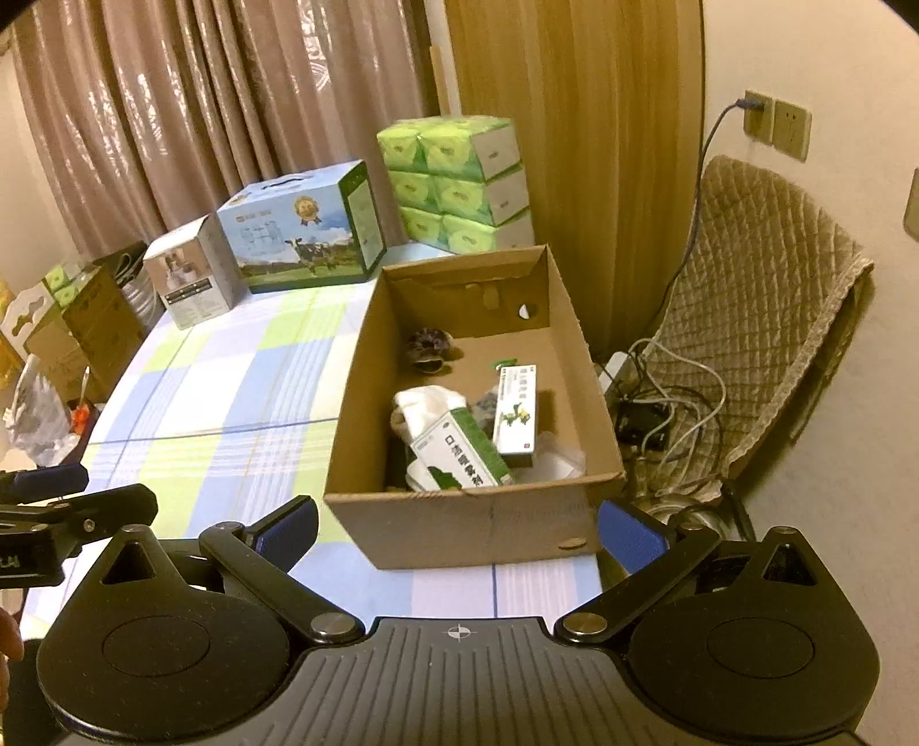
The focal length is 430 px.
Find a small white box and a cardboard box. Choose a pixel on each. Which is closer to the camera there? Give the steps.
Small white box: at (515, 415), depth: about 41.2 cm
Cardboard box: at (474, 299), depth: about 54.3 cm
Depths: 41.2 < 54.3
Closer: small white box
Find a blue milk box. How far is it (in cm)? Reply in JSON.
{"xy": [304, 229], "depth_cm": 67.6}
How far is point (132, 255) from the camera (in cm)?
131.1
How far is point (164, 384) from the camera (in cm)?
64.4
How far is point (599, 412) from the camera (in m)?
0.326
